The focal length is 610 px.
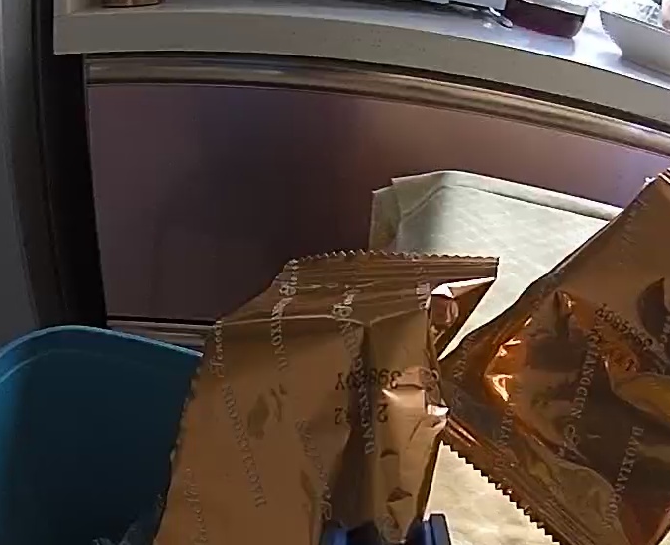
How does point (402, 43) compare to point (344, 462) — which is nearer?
point (344, 462)

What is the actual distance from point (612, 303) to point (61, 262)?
0.627m

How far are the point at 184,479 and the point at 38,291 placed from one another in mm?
542

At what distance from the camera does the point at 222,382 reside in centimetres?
14.4

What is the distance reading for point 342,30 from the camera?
0.545 meters

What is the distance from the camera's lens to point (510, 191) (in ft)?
1.391

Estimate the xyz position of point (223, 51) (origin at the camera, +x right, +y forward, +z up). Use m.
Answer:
(-0.109, 0.557, 0.216)

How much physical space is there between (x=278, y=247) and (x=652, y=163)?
42.8cm

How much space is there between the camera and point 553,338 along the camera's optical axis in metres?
0.160

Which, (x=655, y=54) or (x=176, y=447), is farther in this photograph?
(x=655, y=54)

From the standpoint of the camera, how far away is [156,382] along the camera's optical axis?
1.092 ft

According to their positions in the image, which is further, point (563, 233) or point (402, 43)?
point (402, 43)

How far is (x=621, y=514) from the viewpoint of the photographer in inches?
5.58

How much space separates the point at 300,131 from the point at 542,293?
469 mm

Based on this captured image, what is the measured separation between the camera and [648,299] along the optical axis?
146 mm

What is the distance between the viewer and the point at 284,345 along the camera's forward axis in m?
0.142

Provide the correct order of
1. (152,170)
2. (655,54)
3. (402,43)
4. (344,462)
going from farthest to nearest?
(655,54), (152,170), (402,43), (344,462)

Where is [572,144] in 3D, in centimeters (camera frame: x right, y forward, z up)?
(24.6, 60.3, 14.3)

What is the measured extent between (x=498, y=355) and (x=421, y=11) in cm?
60.8

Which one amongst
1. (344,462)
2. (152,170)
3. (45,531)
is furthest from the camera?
(152,170)

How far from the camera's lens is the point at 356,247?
2.206 ft

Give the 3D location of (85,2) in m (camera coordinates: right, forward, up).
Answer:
(-0.254, 0.545, 0.284)

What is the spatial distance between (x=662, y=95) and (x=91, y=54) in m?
0.587
